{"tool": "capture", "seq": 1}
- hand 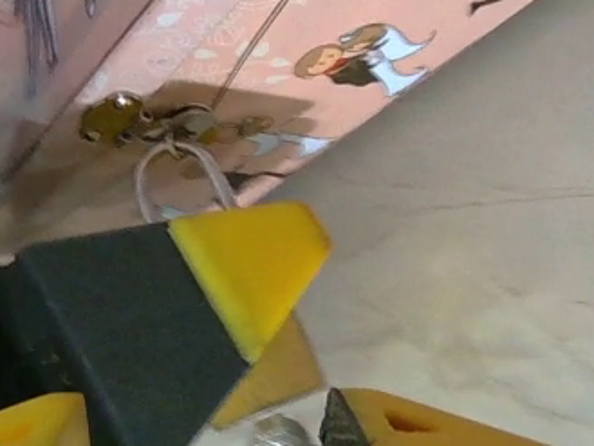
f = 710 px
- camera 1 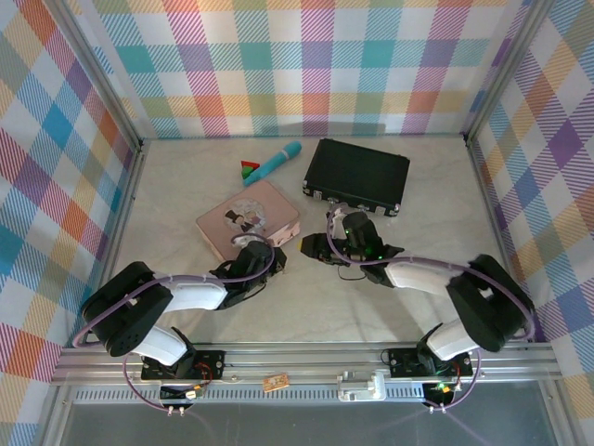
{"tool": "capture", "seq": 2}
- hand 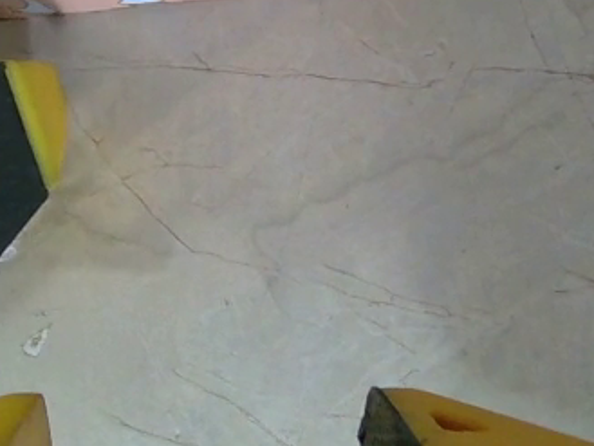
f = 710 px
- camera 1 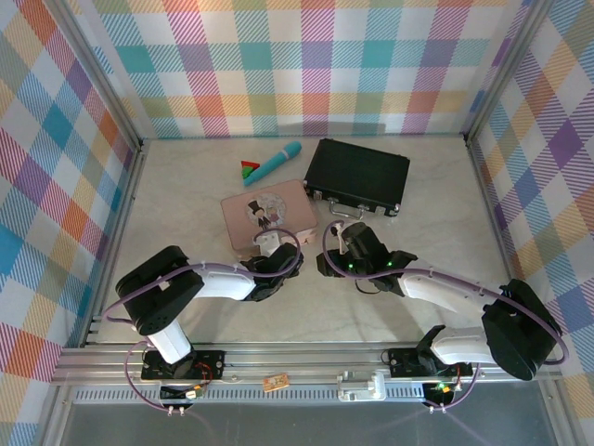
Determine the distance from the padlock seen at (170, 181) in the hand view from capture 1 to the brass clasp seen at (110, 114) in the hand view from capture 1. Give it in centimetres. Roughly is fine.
4

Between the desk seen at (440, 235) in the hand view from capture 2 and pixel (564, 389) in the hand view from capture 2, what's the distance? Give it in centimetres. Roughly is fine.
4

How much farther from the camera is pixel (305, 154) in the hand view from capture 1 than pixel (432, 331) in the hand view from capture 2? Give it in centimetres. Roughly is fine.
5

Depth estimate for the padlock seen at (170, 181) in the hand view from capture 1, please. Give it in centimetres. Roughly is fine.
21

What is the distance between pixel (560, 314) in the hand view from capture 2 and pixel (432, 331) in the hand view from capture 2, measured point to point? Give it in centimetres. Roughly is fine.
3

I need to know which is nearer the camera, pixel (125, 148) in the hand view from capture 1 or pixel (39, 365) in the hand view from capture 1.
pixel (39, 365) in the hand view from capture 1

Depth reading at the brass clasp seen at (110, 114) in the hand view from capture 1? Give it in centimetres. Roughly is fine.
17

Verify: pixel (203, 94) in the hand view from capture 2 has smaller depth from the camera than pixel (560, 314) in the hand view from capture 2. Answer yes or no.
no

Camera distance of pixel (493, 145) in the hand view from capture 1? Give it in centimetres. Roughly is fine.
19

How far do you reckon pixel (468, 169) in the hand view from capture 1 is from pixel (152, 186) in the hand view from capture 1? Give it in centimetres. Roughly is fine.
9

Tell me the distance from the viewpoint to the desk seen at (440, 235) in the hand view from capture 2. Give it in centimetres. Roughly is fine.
17

